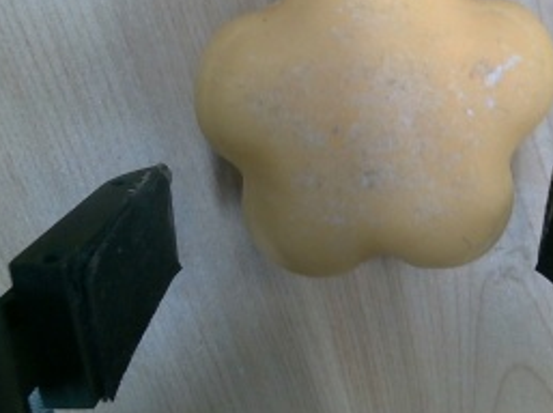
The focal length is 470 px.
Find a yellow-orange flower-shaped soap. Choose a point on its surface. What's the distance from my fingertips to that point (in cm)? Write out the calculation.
Where the fingertips would meet: at (369, 203), depth ~ 11.2 cm
Yellow-orange flower-shaped soap: at (373, 102), depth ~ 6.8 cm
Ahead = object depth - fingertip depth = 6.8 - 11.2 = -4.4 cm
Right of the fingertips ~ -0.3 cm
Down from the fingertips ~ -1.7 cm
Straight-line distance = sqrt(ahead**2 + right**2 + down**2) = sqrt((-4.4)**2 + (-0.3)**2 + (-1.7)**2) = 4.7 cm
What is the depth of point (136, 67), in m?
0.109
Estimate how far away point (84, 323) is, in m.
0.063
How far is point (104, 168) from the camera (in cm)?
11.4
